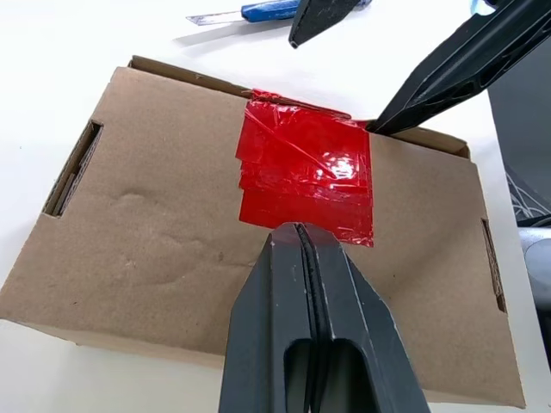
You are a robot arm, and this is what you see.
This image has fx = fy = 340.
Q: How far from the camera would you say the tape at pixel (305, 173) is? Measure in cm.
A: 12.0 cm, roughly.
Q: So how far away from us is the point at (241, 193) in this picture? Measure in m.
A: Estimated at 0.109 m.
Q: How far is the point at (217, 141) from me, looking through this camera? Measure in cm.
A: Roughly 11.6 cm from the viewpoint.
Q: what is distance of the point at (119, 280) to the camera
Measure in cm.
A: Its depth is about 9.0 cm.
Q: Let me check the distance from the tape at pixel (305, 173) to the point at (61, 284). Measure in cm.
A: Best guess: 8.0 cm.
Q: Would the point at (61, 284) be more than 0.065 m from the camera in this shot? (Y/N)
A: Y
